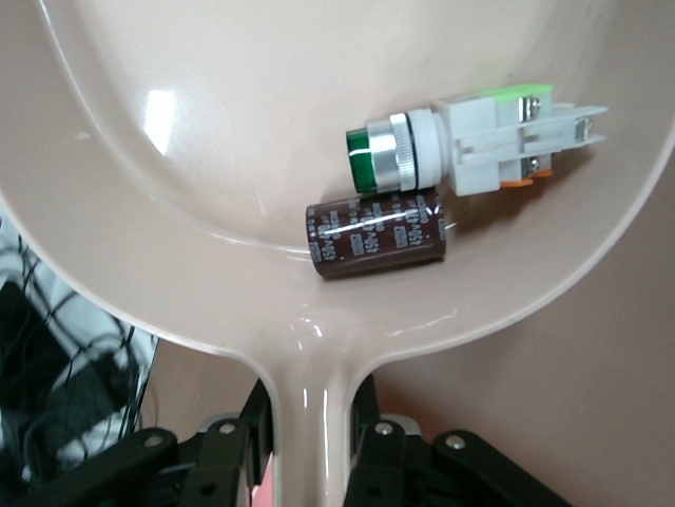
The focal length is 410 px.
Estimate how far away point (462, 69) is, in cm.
15.9
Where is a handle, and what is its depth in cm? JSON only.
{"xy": [312, 400], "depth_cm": 13.4}
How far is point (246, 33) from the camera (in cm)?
16.0
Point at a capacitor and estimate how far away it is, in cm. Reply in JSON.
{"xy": [377, 233], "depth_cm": 16.5}
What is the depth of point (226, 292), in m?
0.164
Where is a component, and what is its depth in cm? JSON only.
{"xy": [475, 142], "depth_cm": 14.2}
